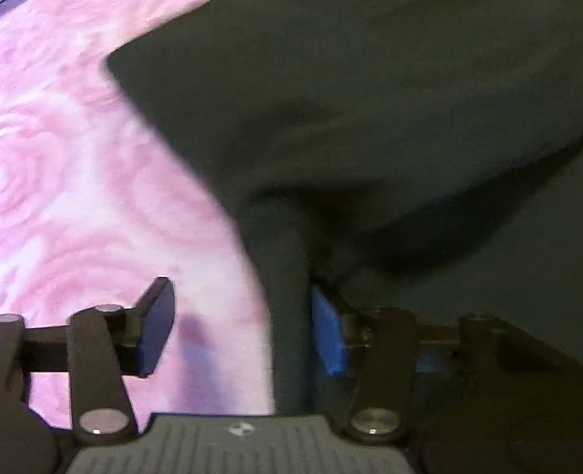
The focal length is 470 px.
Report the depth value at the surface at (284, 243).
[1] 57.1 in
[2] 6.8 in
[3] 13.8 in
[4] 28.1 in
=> [2]
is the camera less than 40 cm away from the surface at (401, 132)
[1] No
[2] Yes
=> [2]
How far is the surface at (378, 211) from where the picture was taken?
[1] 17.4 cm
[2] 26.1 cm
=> [1]
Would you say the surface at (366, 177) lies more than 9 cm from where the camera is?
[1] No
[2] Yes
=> [2]
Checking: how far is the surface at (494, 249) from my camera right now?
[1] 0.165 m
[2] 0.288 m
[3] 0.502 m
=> [1]
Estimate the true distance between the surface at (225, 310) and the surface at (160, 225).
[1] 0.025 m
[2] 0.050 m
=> [2]
